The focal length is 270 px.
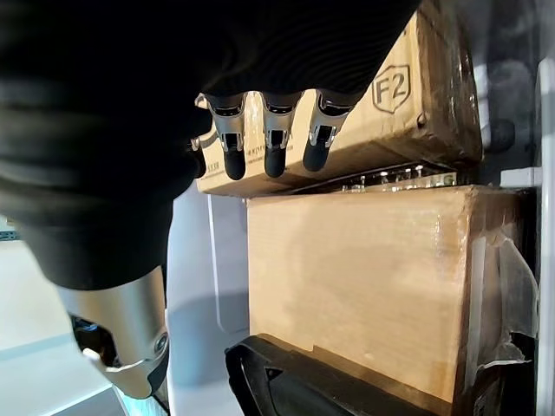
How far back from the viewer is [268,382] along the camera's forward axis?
361mm

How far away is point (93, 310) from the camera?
6.6 cm

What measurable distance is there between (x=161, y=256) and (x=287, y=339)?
1.078ft

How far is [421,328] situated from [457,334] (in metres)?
0.026

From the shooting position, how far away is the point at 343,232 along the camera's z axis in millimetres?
275

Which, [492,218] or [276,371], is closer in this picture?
[492,218]

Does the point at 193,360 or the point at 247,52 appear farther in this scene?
the point at 193,360

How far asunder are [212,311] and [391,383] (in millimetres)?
287

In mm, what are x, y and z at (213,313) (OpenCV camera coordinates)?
(-84, 153, 455)

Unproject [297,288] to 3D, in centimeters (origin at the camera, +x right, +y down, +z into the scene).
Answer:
(4.0, 8.1, 33.2)

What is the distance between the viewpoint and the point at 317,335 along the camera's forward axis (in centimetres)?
31.7

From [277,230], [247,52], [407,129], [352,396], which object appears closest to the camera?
[247,52]

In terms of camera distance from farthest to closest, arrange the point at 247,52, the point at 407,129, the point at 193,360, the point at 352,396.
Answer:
the point at 193,360, the point at 352,396, the point at 407,129, the point at 247,52

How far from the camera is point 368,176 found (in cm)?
33.3

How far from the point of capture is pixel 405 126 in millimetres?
202

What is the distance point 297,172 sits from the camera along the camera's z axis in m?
0.299

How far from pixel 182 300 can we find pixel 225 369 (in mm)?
148

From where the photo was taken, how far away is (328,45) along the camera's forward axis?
2.68 inches

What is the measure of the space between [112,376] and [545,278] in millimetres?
305

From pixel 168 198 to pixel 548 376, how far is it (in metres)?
0.314

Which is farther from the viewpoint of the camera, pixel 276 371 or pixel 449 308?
pixel 276 371

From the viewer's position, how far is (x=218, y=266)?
17.91 inches

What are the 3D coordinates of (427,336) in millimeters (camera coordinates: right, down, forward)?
(134, 94, 225)
